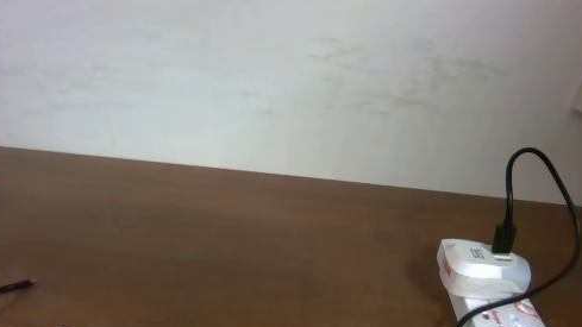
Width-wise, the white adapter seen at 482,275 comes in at 5 cm.
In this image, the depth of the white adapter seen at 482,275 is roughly 33 cm.
